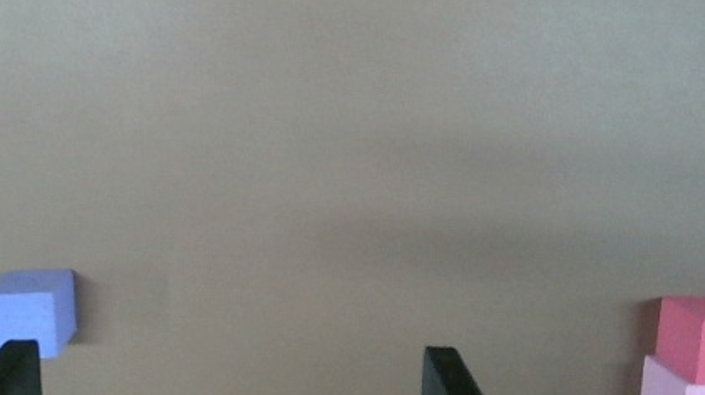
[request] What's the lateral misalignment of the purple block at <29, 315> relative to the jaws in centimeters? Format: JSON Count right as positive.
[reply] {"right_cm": -19.7}
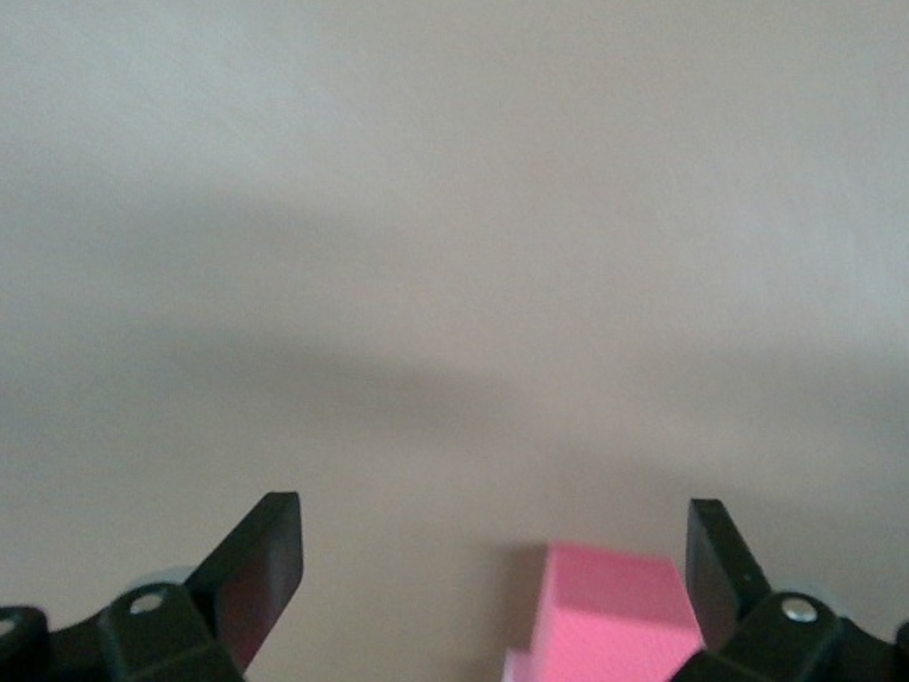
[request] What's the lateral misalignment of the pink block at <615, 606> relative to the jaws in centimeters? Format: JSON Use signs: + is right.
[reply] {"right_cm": 4.3}
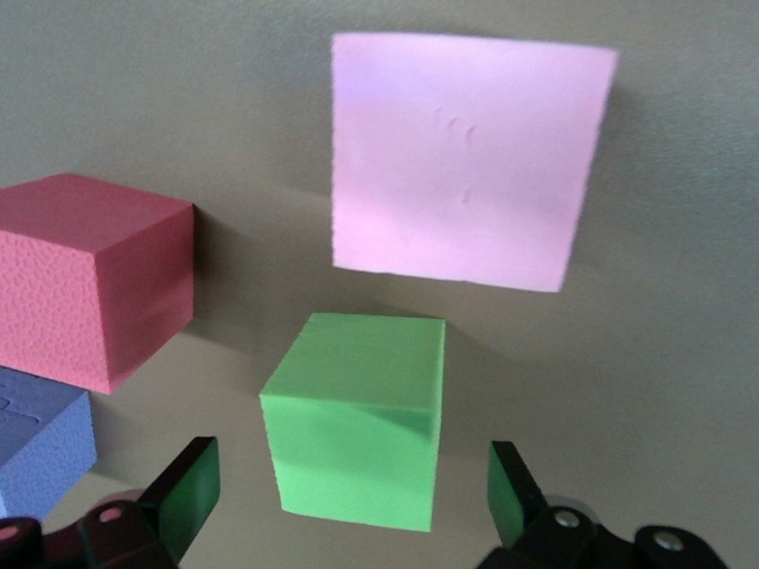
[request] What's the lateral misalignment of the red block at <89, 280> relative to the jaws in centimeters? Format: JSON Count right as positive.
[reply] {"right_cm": -8.5}
